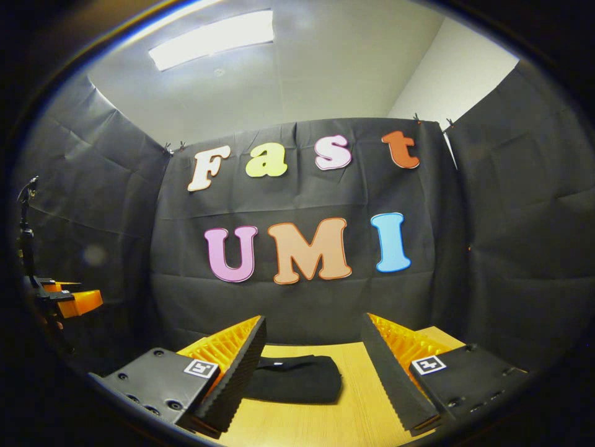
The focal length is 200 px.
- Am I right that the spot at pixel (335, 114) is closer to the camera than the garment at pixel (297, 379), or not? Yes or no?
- No
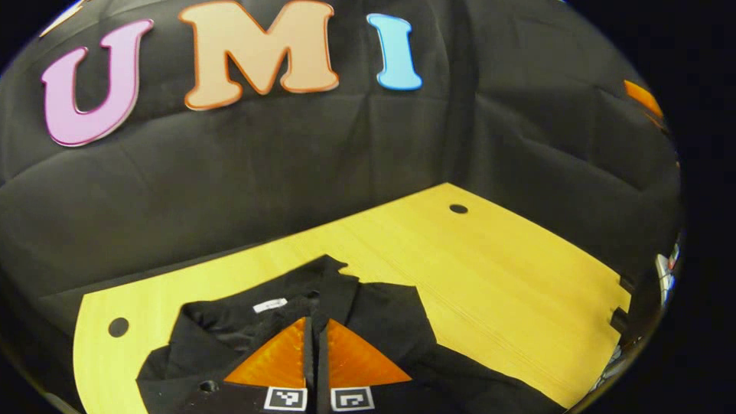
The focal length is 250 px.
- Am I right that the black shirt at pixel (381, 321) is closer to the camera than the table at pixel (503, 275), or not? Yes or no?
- Yes
